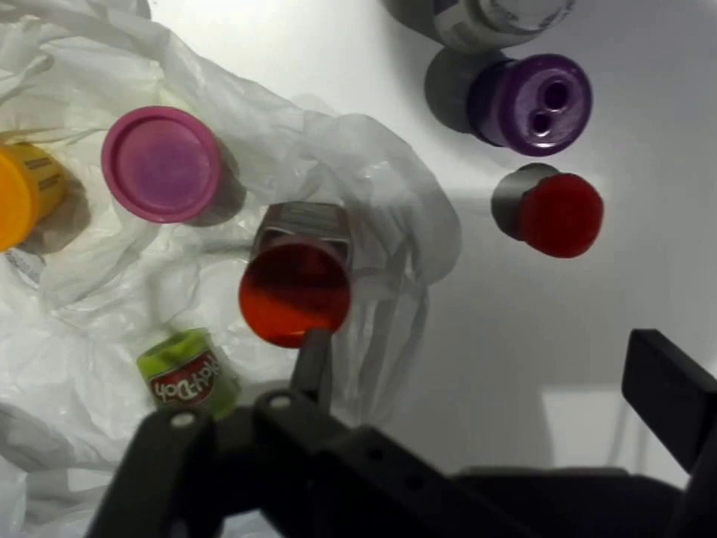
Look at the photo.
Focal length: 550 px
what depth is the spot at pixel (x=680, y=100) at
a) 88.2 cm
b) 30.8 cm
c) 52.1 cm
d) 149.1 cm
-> b
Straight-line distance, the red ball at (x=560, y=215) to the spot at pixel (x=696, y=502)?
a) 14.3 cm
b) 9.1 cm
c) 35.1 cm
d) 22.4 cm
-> d
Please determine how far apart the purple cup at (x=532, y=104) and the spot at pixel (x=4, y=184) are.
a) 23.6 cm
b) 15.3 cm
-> a
